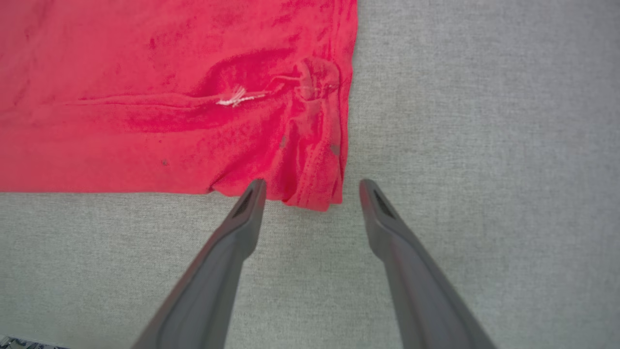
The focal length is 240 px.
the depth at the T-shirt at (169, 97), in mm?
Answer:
144 millimetres
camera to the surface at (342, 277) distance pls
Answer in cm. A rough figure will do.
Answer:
15 centimetres
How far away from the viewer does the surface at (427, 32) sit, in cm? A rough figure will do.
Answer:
15 centimetres
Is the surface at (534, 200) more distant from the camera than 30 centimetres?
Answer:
No
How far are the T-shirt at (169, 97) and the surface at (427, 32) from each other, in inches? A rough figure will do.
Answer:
7 inches
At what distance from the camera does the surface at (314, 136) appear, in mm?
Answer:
141 millimetres
